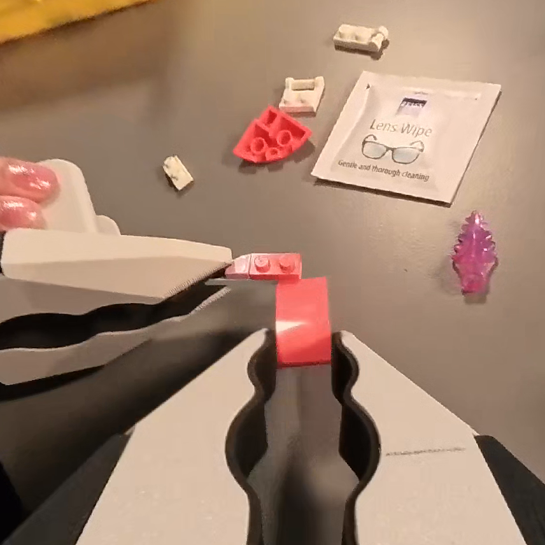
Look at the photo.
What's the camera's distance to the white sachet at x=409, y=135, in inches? approx. 7.9 in
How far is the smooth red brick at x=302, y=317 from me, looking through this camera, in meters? approx. 0.150 m
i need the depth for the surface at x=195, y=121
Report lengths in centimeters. approx. 25.6 cm
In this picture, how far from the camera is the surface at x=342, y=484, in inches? approx. 5.8 in
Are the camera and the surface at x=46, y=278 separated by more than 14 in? no
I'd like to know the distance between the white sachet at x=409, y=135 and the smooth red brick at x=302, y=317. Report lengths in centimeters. approx. 9.0 cm
